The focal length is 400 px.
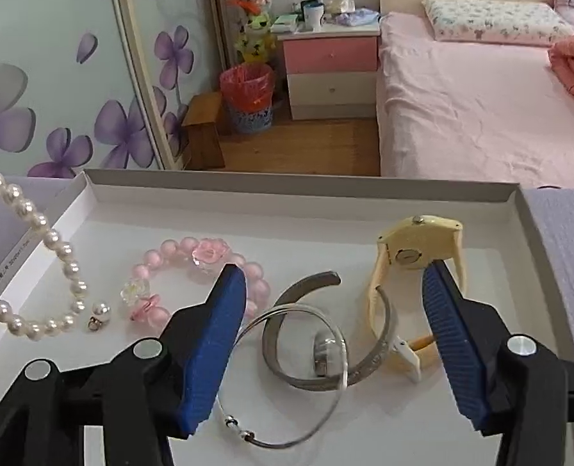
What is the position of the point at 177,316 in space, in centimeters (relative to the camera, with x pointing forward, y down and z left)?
(9.6, 2.1, 2.8)

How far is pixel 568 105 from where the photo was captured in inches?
35.92

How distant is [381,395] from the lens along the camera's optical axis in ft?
0.557

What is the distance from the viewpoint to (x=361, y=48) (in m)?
1.596

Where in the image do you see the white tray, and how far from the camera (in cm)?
(272,183), 25.9 cm

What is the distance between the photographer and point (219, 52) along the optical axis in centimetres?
201.1

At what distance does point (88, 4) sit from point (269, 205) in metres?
1.196

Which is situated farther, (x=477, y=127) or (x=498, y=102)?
(x=498, y=102)

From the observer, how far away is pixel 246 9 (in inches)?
67.27

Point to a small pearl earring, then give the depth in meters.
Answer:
(100, 311), 0.225 meters

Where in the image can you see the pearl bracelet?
(15, 260)

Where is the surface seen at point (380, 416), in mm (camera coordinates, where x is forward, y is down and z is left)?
(163, 85, -39)

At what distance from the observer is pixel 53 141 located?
0.978 m

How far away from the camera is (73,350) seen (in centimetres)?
20.6

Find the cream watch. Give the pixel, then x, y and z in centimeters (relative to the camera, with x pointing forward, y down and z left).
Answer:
[410,261], at (20.9, 1.7, -6.7)

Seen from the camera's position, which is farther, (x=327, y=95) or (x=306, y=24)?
(x=327, y=95)

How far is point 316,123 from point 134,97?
892 millimetres

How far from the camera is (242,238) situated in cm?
25.7

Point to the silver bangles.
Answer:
(296, 363)

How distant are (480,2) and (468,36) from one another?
34.8 cm

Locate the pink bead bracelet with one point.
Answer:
[189,273]

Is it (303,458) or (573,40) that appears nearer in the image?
(303,458)

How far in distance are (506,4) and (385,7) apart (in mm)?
607
